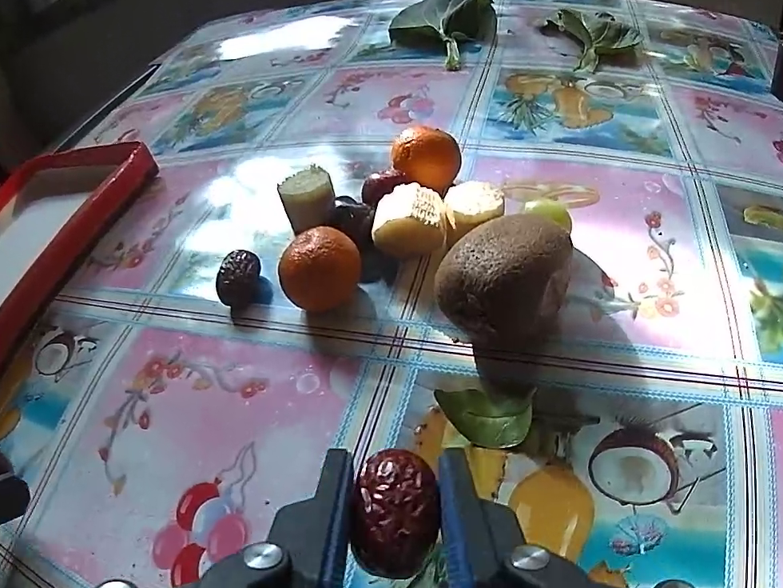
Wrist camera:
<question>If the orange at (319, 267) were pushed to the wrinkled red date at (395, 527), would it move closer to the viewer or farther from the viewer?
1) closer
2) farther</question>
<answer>1</answer>
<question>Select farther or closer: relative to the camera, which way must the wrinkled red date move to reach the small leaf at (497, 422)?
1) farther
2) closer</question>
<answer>1</answer>
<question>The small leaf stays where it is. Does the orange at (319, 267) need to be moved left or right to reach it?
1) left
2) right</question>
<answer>2</answer>
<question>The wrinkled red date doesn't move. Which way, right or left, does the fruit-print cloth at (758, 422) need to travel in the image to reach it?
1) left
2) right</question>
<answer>1</answer>
